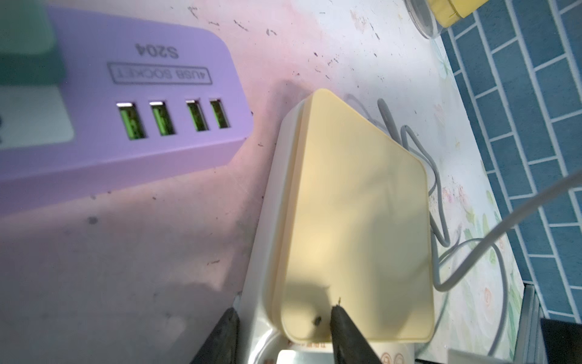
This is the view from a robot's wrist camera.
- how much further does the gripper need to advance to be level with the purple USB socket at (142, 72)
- Approximately 2.3 centimetres
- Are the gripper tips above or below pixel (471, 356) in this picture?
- Above
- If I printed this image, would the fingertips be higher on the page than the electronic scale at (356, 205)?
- No
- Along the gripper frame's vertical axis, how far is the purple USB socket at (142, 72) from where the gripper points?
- 9.2 centimetres up
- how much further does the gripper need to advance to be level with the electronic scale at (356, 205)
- Approximately 4.3 centimetres
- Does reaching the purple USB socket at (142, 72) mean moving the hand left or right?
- Left
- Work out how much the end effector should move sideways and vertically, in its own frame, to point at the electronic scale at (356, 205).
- 4.3 centimetres to the right and 2.8 centimetres up
